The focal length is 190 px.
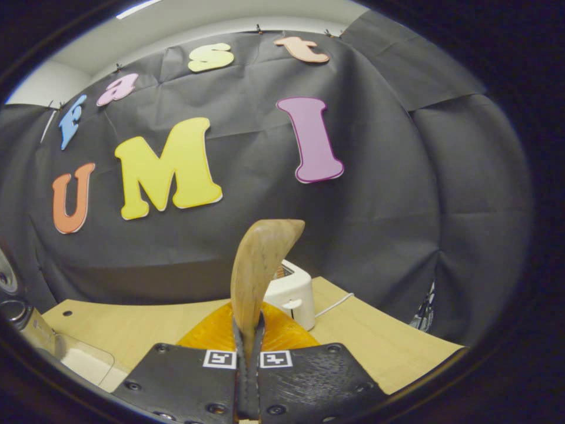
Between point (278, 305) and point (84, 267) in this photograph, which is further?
point (84, 267)

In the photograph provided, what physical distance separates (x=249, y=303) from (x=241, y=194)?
0.433 meters

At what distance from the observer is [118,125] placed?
1.505 feet

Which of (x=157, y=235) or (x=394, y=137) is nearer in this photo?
(x=157, y=235)

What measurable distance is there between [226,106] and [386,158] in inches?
21.24

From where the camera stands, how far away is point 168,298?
1.606 feet

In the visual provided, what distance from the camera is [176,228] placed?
483 mm

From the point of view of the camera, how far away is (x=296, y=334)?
86mm

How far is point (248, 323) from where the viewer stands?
0.290 feet

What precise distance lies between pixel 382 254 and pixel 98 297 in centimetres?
108.0

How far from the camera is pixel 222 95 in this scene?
0.516 metres

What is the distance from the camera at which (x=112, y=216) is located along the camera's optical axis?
447 mm

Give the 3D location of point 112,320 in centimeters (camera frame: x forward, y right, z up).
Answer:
(33.4, -52.9, -39.1)

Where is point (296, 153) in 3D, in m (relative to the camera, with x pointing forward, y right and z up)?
(0.508, 0.045, 0.181)

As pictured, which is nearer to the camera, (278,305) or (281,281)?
(278,305)

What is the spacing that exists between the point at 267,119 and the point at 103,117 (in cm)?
70.1

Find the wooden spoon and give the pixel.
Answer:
(258, 271)

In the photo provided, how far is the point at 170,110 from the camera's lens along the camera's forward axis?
49.0cm
